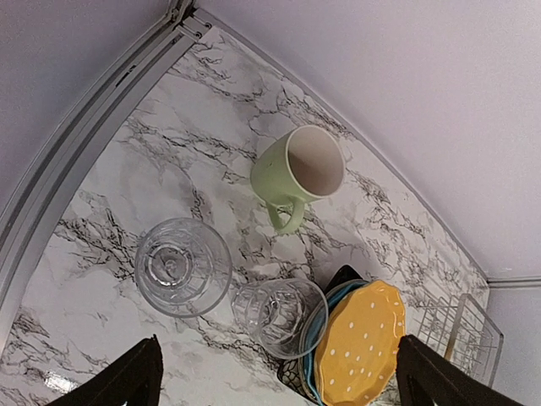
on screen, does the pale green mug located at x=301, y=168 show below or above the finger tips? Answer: above
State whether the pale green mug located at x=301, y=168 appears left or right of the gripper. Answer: right
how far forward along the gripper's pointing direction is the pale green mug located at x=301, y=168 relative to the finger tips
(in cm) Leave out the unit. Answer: 28.1
